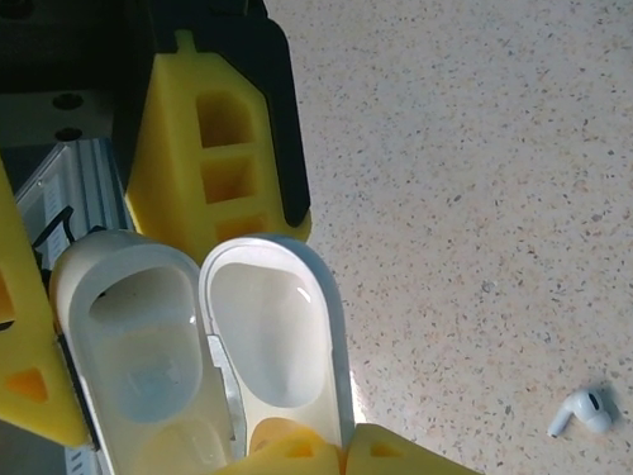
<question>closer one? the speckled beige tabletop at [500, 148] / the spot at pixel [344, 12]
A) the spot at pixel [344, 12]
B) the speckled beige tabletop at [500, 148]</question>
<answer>B</answer>
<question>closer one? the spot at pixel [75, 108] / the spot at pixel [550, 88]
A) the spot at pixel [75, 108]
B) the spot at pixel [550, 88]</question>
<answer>A</answer>
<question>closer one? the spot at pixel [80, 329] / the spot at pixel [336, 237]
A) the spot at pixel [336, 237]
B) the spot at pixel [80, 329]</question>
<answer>B</answer>
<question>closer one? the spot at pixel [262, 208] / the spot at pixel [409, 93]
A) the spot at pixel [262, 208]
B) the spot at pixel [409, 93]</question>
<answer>A</answer>
